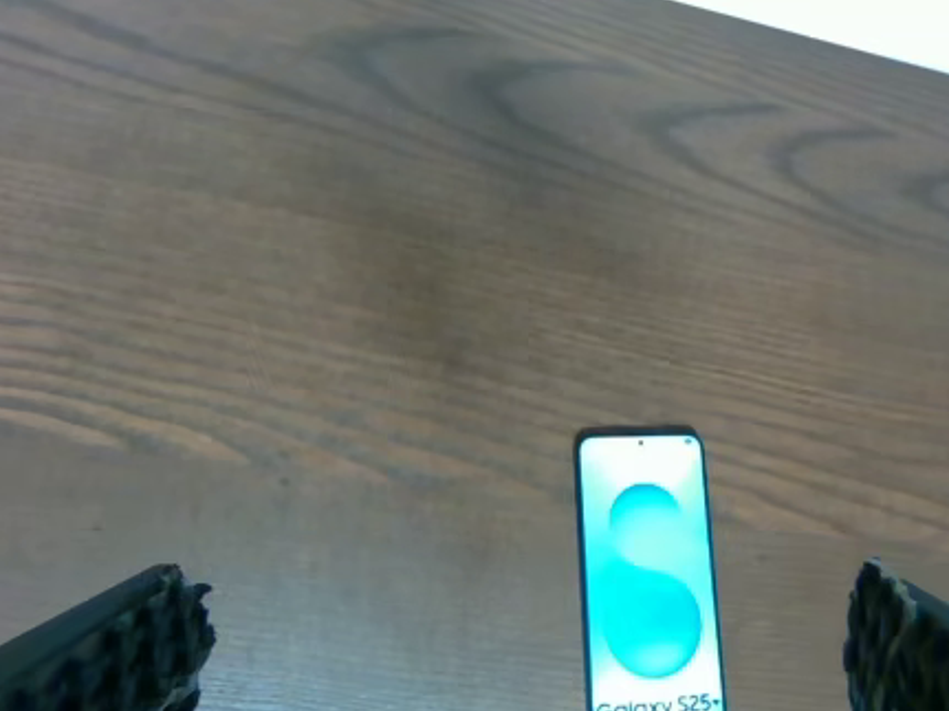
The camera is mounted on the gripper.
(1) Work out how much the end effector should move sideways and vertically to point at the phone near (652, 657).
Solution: 6.3 cm right, 23.5 cm down
